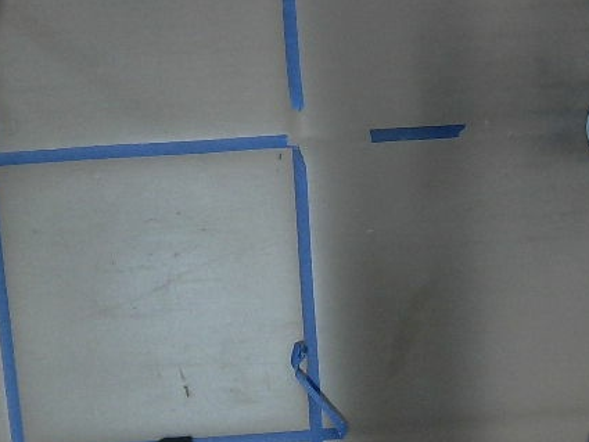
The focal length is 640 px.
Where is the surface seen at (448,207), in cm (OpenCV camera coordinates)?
(12.1, -1.1, 49.7)

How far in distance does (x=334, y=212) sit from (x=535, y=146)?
0.543 ft

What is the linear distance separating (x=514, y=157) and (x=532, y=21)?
0.104 meters

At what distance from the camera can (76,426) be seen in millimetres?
538

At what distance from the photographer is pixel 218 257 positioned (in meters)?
0.512

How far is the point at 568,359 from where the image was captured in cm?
50.8

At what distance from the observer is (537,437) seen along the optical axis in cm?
51.8

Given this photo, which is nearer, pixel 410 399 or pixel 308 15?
pixel 308 15

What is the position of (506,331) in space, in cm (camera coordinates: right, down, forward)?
(17.1, 9.0, 50.7)

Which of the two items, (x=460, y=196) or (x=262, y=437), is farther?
(x=262, y=437)

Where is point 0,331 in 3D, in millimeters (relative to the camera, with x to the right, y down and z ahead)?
(-232, 88, 530)

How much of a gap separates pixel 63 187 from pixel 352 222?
8.89 inches

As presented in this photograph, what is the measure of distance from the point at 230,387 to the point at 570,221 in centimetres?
30.3

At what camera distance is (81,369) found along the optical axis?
0.531 meters

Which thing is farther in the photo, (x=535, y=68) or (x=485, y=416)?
(x=485, y=416)

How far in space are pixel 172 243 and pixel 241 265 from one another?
2.23 inches

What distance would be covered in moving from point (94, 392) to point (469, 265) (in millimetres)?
317

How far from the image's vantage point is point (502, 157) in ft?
1.604

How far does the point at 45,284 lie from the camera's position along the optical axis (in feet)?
1.716

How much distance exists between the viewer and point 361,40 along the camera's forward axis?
1.585ft

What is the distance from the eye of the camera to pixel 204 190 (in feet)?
1.659
